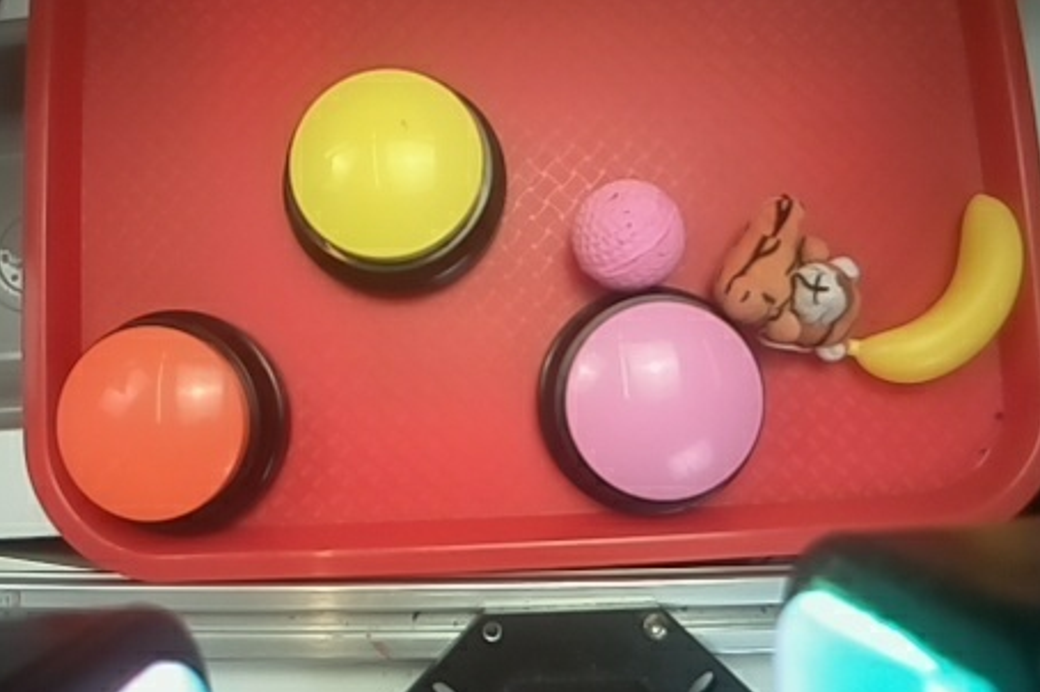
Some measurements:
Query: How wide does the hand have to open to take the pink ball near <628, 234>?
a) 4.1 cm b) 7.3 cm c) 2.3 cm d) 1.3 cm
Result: a) 4.1 cm
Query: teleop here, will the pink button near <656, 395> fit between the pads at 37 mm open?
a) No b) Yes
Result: a) No
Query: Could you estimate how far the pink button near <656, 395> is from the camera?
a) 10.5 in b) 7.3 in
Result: a) 10.5 in
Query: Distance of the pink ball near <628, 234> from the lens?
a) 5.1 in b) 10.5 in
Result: b) 10.5 in
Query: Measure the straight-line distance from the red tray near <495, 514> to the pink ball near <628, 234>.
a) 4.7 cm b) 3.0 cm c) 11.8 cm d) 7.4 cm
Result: c) 11.8 cm
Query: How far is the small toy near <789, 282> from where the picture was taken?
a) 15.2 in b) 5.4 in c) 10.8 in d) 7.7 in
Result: c) 10.8 in
